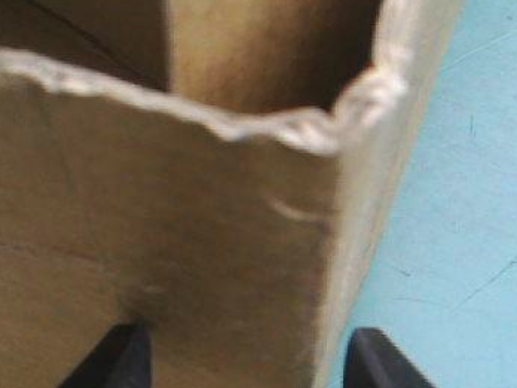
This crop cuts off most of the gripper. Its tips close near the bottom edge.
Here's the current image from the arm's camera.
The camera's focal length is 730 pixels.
fingertip-to-box at (177, 167) lateral offset (cm; count right as positive): -0.8
